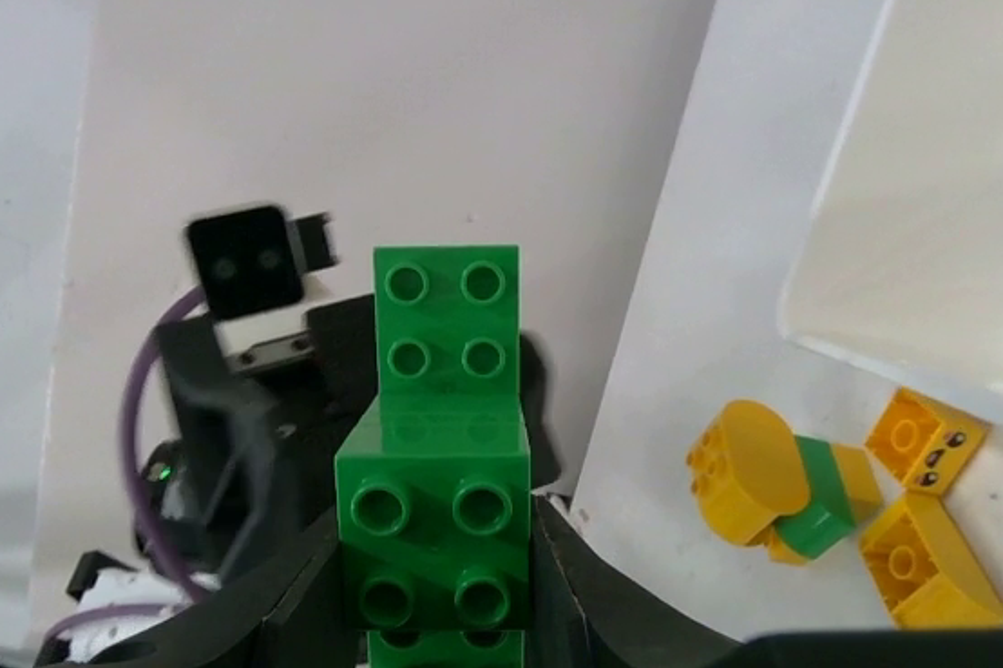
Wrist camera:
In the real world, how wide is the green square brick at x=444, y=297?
approx. 30 millimetres
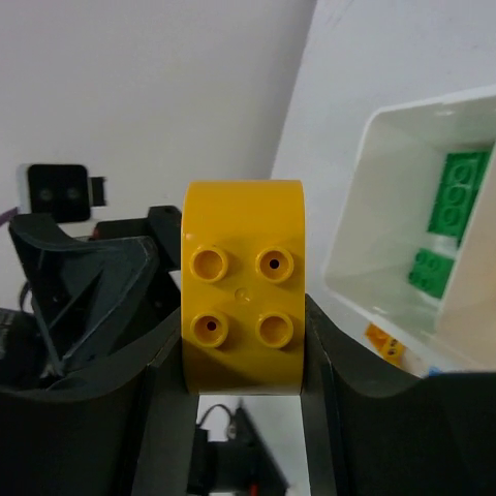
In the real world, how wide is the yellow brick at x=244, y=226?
approx. 29 millimetres
